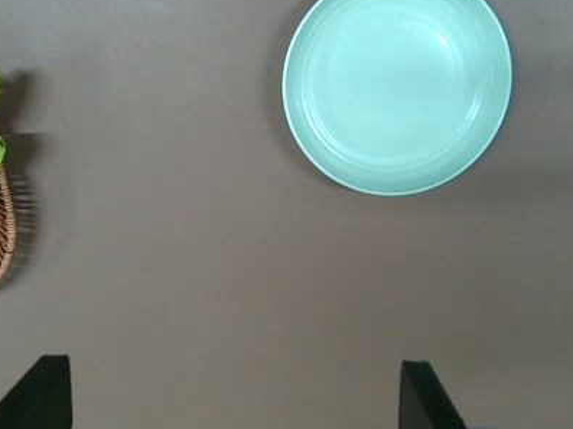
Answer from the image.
Is the mint-green plate at (397, 72) sitting left or right of the fingertips? right
Please tell me how far I should go up or down in the tool frame to center on the mint-green plate at (397, 72). Answer in metres. up: 0.129
How far forward until the jaws are level with the mint-green plate at (397, 72) in metres? 0.350
